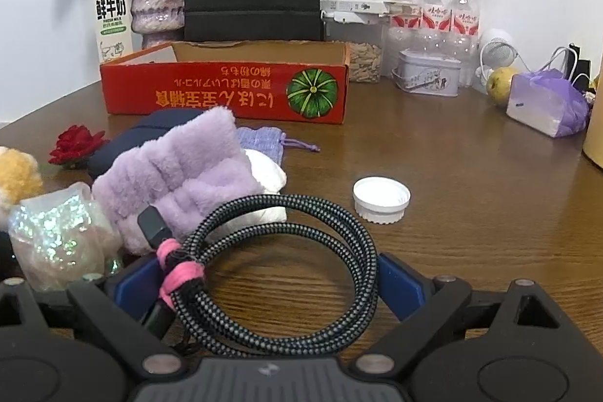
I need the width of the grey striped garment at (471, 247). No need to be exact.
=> The camera can't see the grey striped garment from here.
Where in the image do you see a white cap, and how far from the camera (in mm)?
=> (382, 198), 251 millimeters
